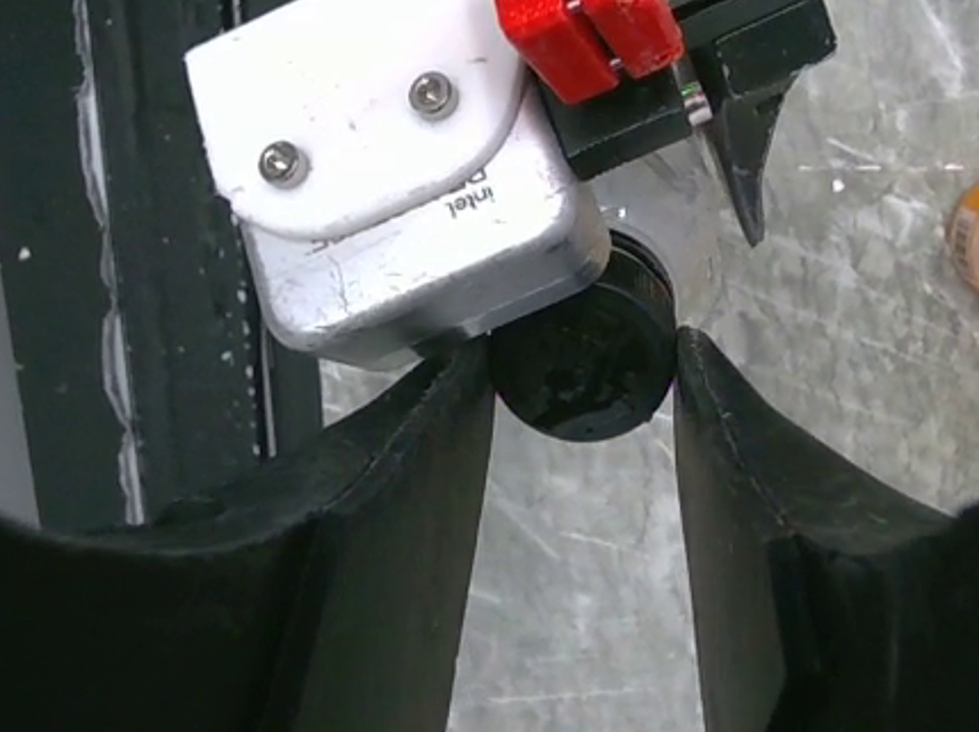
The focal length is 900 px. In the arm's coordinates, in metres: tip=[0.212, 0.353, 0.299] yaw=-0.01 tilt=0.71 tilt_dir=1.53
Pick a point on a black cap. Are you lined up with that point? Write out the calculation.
Black cap: pixel (583, 368)
Going straight down, the gripper lands at: (580, 350)
Offset right in the picture ≈ 0.000 m
Offset up in the picture ≈ 0.000 m
Picture right, in the arm's axes = (cos(yaw), sin(yaw)) = (cos(-0.01), sin(-0.01)) = (1.000, -0.010)
Picture up, in the arm's axes = (-sin(yaw), cos(yaw)) = (0.010, 1.000)
Move = offset right × picture right + offset up × picture up = 0.000 × (1.000, -0.010) + 0.000 × (0.010, 1.000) = (0.000, 0.000) m
New position = tip + move = (0.212, 0.353) + (0.000, 0.000) = (0.212, 0.353) m
Length of the move = √(0.000² + 0.000²) = 0.000 m
Lined up (within 0.02 m)? 0.000 < 0.02, so yes
